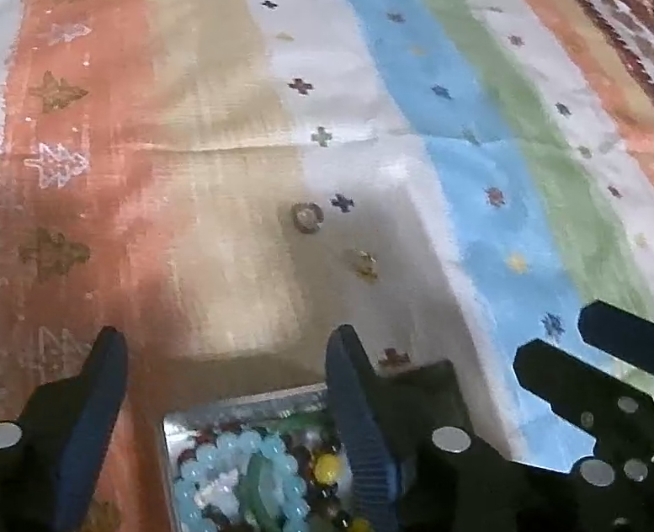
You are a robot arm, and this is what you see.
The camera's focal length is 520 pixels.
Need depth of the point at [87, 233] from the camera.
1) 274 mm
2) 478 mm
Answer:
1) 274 mm
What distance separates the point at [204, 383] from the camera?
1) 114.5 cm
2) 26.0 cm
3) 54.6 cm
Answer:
2) 26.0 cm
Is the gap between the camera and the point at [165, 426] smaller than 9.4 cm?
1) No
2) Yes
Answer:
1) No
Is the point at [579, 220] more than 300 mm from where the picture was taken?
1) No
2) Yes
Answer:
2) Yes
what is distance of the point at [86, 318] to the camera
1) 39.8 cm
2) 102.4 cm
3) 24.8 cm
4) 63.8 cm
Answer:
3) 24.8 cm
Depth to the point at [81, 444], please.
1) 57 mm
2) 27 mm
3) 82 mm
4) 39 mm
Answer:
3) 82 mm
